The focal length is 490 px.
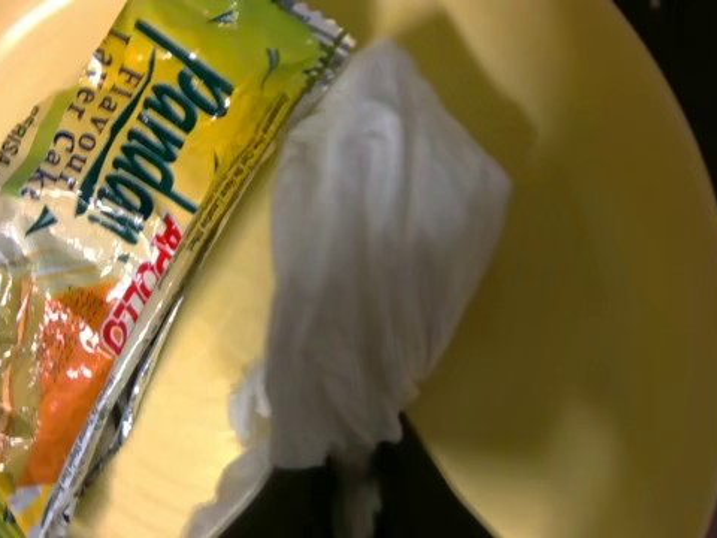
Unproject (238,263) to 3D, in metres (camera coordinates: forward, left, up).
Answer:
(0.099, 0.025, 0.001)

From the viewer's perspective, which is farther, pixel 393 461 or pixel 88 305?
pixel 88 305

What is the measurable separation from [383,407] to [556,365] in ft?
0.12

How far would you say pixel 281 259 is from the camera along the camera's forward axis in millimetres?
94

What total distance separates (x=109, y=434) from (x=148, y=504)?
0.064 ft

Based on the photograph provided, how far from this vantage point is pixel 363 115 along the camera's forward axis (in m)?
0.09

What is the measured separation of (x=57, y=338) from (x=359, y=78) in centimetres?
8.4

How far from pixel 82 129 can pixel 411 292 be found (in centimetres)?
7.4

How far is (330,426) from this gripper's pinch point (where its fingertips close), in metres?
0.01

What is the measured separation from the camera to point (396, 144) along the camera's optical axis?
9.2 cm

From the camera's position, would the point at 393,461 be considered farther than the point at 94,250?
No

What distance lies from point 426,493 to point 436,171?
0.186ft

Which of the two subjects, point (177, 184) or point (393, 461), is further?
point (177, 184)

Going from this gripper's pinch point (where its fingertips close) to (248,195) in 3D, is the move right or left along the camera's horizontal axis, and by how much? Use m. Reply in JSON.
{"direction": "left", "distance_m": 0.019}

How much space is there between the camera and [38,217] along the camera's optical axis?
9.9 cm

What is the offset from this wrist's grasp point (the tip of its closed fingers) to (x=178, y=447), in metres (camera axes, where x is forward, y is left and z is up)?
(0.011, 0.037, -0.005)

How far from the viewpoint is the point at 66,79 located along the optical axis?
0.325ft

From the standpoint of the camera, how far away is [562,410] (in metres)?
0.10

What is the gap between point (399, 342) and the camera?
9.3 centimetres

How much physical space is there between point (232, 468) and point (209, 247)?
0.161ft

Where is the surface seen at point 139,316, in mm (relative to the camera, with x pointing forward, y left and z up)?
(101, 46, -10)

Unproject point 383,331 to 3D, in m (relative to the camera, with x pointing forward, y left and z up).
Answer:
(0.092, -0.005, -0.012)

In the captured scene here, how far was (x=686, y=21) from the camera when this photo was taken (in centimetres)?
9.1

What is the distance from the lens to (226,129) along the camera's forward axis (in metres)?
0.10
